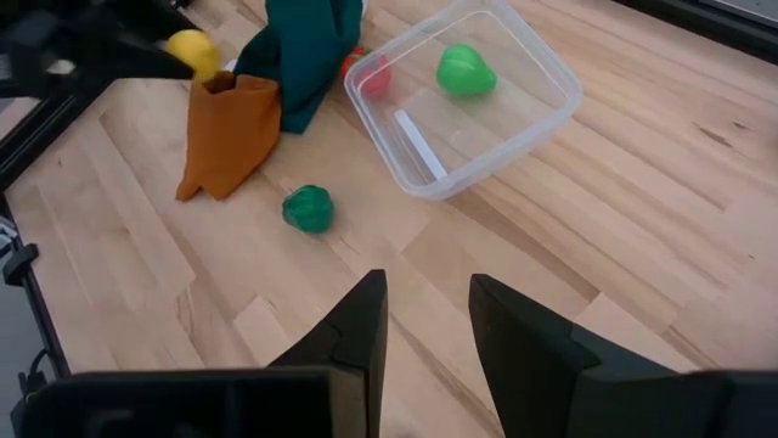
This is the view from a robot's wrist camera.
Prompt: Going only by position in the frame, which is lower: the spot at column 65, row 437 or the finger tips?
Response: the spot at column 65, row 437

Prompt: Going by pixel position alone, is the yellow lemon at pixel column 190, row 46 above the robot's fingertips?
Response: yes

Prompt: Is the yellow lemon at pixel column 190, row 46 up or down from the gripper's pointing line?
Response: up

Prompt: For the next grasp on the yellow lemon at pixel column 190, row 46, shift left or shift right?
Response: left

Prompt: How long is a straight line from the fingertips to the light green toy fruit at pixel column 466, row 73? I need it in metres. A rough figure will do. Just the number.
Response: 0.33

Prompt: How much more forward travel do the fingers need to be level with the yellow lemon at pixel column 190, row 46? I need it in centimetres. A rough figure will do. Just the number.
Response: 27

